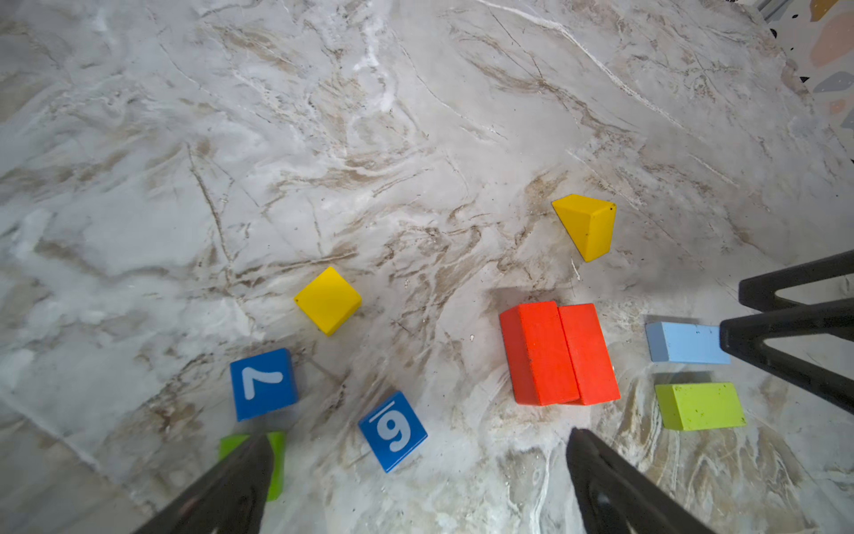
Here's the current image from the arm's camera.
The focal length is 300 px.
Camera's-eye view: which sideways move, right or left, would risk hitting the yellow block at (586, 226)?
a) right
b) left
a
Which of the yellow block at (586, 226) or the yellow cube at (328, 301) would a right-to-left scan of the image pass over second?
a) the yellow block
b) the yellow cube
b
